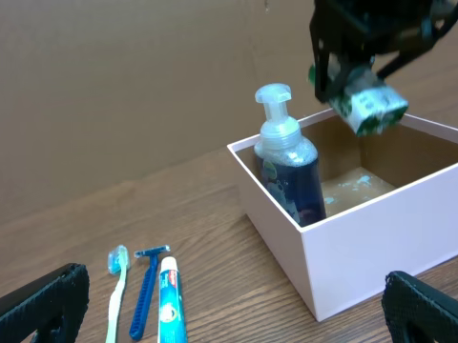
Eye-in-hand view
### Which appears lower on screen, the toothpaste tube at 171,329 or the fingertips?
the toothpaste tube at 171,329

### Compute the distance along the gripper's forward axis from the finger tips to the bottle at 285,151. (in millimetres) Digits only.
201

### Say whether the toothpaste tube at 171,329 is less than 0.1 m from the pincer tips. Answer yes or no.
no

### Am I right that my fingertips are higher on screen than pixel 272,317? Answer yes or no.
yes

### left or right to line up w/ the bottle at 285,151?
right

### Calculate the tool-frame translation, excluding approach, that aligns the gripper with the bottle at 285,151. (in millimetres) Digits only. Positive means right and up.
48, -39

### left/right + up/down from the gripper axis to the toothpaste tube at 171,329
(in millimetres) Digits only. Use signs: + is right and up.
-56, -170

